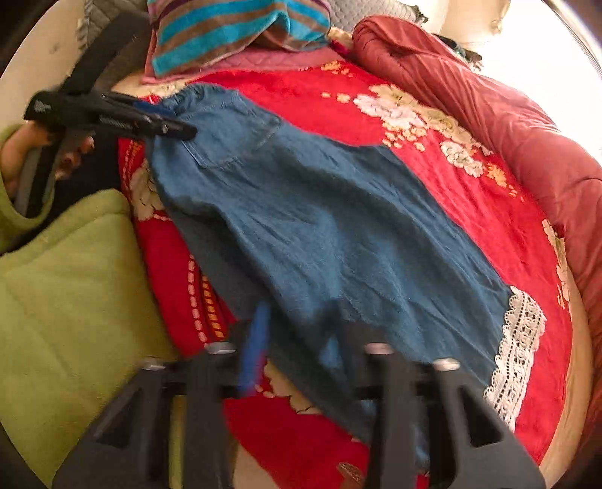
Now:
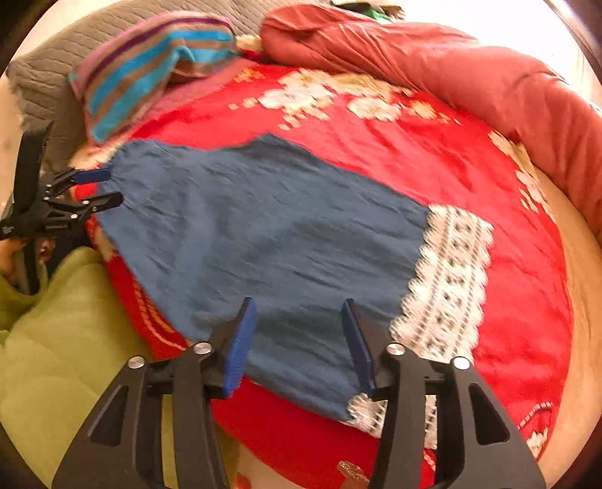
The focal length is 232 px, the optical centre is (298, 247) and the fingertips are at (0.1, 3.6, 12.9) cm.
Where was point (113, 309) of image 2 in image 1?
[138, 287]
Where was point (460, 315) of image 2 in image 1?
[519, 390]
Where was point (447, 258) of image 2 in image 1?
[516, 339]
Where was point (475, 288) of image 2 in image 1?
[527, 369]
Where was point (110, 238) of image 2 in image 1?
[160, 192]
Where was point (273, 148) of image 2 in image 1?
[388, 165]
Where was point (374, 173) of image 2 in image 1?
[468, 232]
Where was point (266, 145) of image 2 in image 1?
[382, 159]
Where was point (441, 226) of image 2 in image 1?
[518, 310]
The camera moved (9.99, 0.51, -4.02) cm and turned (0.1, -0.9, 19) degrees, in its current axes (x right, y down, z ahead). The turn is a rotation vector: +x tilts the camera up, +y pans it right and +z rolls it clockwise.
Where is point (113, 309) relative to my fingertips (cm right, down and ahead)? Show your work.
In image 1: (138, 287)
Lens distortion: too large to triangulate
Depth by eye ≈ 19.4 cm
Right of the camera ≈ -21.3 cm
Down from the camera ≈ 7.1 cm
Offset = (right, down, depth) − fingertips = (-21.3, 7.1, 19.4) − (0.1, 3.6, 12.9) = (-21.4, 3.5, 6.5) cm
Between the fingers? no
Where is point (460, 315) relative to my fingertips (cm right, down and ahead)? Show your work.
In image 1: (519, 390)
Lens distortion: too large to triangulate
Depth by eye ≈ 13.7 cm
Right of the camera ≈ 12.2 cm
Down from the camera ≈ 5.1 cm
Offset = (right, down, depth) − fingertips = (12.2, 5.1, 13.7) − (0.1, 3.6, 12.9) = (12.1, 1.5, 0.8) cm
Between the fingers? no
